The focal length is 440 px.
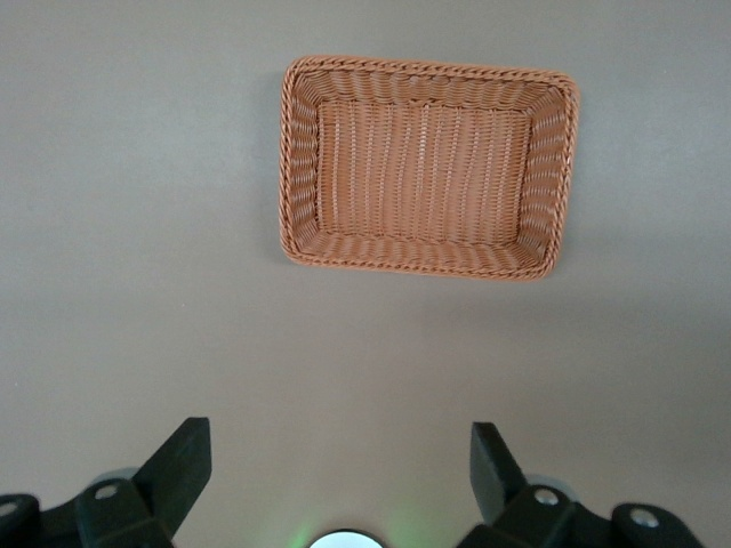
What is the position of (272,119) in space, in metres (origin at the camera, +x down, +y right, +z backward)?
(-0.209, -0.127, -0.578)

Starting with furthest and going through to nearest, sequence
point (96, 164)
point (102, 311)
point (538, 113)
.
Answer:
point (102, 311) → point (96, 164) → point (538, 113)

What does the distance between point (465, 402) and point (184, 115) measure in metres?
0.560

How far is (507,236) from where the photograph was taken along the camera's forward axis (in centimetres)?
59.6

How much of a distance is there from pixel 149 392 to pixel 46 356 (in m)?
0.162

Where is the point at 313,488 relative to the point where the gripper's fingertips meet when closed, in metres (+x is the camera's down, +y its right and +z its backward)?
(0.267, -0.077, -0.529)

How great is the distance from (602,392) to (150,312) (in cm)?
67.0

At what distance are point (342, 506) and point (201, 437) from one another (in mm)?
636

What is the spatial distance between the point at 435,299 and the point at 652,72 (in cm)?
39.7

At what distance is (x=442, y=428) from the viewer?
665 mm

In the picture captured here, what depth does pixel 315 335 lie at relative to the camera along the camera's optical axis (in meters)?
0.640

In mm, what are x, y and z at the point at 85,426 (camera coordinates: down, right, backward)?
(230, -442, -683)

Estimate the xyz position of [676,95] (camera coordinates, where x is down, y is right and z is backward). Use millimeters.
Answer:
(-233, 391, -557)

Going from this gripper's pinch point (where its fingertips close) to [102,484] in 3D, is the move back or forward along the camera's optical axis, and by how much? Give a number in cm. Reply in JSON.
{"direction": "back", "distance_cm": 5.9}

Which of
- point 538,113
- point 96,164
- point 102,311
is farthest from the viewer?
point 102,311

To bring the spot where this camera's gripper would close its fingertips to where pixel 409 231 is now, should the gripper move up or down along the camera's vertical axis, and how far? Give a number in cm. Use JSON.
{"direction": "up", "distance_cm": 12.7}

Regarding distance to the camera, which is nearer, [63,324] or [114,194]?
[114,194]

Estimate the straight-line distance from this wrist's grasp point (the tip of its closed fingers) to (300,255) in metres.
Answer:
0.407

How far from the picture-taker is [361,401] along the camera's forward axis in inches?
25.96

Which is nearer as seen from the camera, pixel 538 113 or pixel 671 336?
pixel 538 113

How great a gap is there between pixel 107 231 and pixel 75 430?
0.325m

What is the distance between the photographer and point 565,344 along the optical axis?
631 millimetres

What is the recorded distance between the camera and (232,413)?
67.1cm

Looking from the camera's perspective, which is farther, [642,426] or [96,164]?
[642,426]

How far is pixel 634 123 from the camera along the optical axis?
0.566 metres

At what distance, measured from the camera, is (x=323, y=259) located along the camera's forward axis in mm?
555

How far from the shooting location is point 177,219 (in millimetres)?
610
